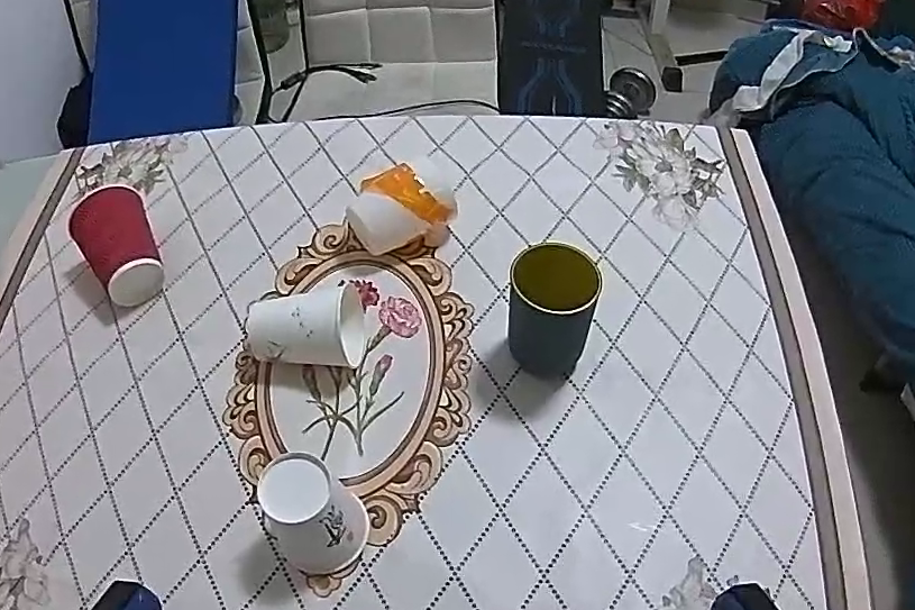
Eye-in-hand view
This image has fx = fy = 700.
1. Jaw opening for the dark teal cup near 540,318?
~7 centimeters
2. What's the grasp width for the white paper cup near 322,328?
~6 centimeters
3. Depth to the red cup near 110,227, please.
~64 centimeters
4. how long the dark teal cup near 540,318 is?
~11 centimeters
